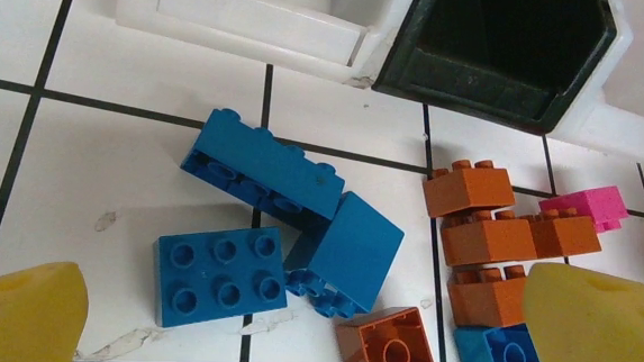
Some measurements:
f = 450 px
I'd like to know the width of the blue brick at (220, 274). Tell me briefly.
Probably around 1.2 in.
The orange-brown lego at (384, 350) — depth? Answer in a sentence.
That's 7.1 in.
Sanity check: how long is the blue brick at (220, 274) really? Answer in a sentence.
I'd guess 1.9 in.
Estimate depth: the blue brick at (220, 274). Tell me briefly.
6.6 in, roughly.
